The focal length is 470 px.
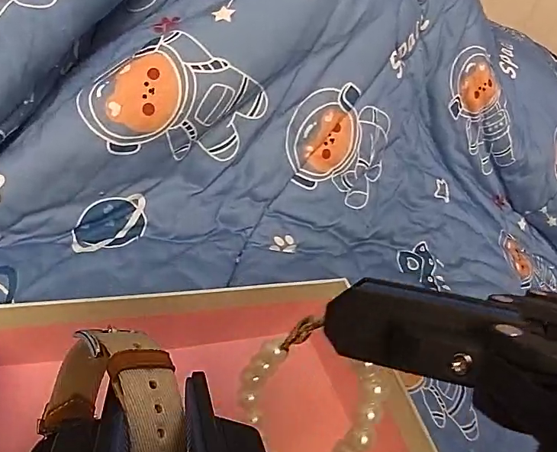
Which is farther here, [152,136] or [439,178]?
[439,178]

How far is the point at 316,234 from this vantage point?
1.141ft

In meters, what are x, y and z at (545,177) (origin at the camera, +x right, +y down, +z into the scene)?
(0.318, -0.061, 0.485)

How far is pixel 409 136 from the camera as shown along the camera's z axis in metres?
0.405

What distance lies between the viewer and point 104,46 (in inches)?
11.23

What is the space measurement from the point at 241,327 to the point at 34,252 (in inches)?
4.83

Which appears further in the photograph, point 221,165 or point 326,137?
point 326,137

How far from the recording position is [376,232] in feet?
1.265

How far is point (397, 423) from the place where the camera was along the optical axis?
8.55 inches

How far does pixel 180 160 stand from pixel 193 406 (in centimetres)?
21.1

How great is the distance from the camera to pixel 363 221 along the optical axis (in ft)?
1.236

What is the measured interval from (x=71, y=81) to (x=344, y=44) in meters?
0.186

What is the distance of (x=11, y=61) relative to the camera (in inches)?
7.67

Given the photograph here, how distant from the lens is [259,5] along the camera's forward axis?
265 millimetres

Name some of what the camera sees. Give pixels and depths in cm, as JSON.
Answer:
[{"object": "pink box", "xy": [8, 408], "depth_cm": 16.9}]

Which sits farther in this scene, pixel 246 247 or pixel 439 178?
pixel 439 178

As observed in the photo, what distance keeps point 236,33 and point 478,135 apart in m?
0.297

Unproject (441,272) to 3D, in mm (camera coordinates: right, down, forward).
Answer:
(148, 38, 402)
